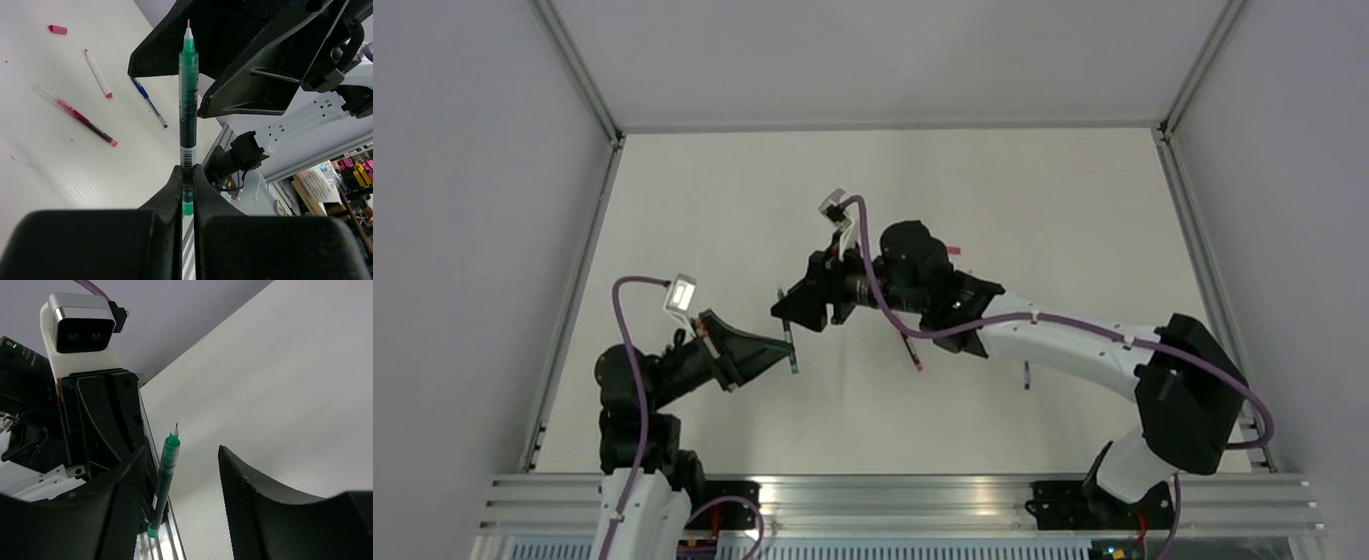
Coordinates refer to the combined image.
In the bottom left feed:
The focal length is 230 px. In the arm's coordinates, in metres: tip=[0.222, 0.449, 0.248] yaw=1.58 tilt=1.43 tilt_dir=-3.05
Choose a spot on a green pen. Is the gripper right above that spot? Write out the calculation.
Green pen: pixel (163, 481)
Going straight down, the gripper lands at: (182, 452)
Gap right in the picture ≈ -0.016 m
Gap up in the picture ≈ -0.017 m
Picture right, in the arm's axes = (cos(yaw), sin(yaw)) = (cos(1.58), sin(1.58)) = (-0.009, 1.000)
Picture up, in the arm's axes = (-sin(yaw), cos(yaw)) = (-1.000, -0.009)
Move = gap right × picture right + gap up × picture up = -0.016 × (-0.009, 1.000) + (-0.017) × (-1.000, -0.009) = (0.017, -0.016) m
Goal = tip + move = (0.222, 0.449) + (0.017, -0.016) = (0.239, 0.433) m
Length of the move = √(0.017² + (-0.016)²) = 0.023 m
Lined up (within 0.02 m)? 0.023 ≥ 0.02, so no
